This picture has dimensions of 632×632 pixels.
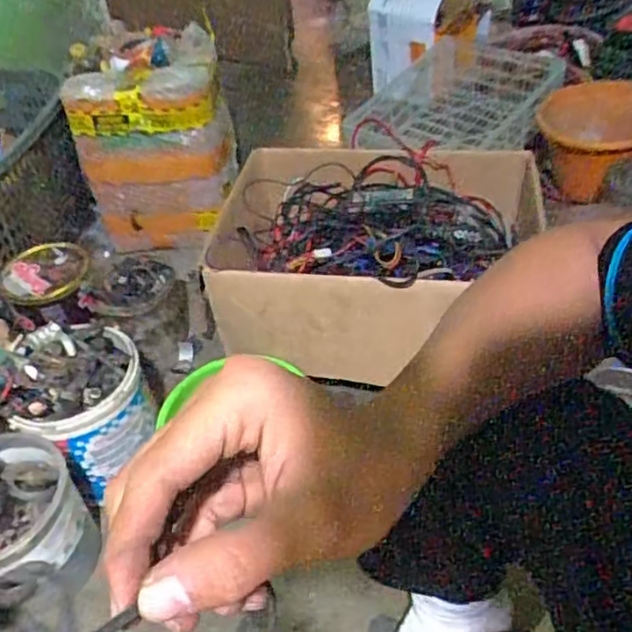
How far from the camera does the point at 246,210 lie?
3.338 feet

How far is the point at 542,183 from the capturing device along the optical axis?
3.644 feet

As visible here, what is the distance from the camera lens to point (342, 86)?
71.41 inches

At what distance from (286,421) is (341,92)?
174.3cm

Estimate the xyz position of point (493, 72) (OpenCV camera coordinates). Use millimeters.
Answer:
(399, -546, 1434)

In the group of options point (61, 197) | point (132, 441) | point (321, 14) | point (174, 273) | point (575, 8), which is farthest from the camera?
point (321, 14)

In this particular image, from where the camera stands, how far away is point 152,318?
1077 millimetres

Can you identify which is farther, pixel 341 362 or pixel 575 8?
pixel 575 8

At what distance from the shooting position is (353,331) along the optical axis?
913mm

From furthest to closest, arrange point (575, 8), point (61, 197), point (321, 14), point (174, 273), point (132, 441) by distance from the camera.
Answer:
1. point (321, 14)
2. point (575, 8)
3. point (61, 197)
4. point (174, 273)
5. point (132, 441)

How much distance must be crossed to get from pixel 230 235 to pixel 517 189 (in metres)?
0.51

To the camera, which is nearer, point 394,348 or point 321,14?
point 394,348

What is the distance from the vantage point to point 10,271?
1.06m

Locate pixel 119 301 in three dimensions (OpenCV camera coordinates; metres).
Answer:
(-0.325, -0.024, 1.061)

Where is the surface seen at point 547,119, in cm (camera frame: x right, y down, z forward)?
(44.6, -37.8, 123.3)

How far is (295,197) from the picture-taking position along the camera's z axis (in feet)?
3.41

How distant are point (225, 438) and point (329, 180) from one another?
0.89 m

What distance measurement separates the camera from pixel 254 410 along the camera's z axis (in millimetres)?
213

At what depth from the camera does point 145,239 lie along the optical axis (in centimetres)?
132.7

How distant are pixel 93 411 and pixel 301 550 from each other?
2.168 ft

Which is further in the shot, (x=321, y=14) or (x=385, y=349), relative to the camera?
(x=321, y=14)

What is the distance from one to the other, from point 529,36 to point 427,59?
303 mm

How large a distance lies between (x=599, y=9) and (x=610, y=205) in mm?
769
